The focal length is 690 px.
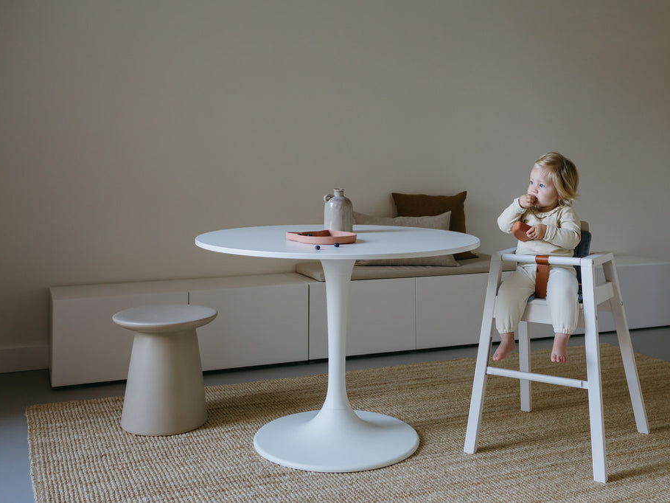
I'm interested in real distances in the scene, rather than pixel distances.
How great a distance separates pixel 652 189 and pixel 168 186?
3427 mm

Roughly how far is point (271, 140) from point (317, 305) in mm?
1011

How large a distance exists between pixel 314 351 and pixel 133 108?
5.16ft

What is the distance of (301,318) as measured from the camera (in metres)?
3.52

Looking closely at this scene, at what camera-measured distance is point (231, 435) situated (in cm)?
250

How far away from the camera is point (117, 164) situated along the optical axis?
141 inches

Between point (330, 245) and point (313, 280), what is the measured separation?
147 cm

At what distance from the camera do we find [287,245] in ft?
7.10

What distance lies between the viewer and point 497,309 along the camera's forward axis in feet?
7.46

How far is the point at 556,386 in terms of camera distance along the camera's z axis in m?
3.04

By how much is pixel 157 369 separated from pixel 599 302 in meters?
1.56

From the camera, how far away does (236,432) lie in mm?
2531

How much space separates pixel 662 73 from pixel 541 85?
1.06m

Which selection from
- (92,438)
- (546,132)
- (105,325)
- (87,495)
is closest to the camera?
(87,495)

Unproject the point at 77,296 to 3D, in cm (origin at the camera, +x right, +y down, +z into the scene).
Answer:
(-119, 21, 321)

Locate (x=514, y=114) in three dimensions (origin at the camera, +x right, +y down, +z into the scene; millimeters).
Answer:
(1176, -898, 4502)

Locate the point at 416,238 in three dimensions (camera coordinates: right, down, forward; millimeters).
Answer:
(283, -45, 2394)

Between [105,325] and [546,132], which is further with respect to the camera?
[546,132]

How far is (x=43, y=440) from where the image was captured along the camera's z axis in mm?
2456

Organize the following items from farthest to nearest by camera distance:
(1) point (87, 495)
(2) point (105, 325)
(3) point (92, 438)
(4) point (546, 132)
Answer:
(4) point (546, 132) → (2) point (105, 325) → (3) point (92, 438) → (1) point (87, 495)

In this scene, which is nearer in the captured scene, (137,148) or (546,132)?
(137,148)

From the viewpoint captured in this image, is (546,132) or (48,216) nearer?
(48,216)

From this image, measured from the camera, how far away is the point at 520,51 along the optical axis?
4.47m
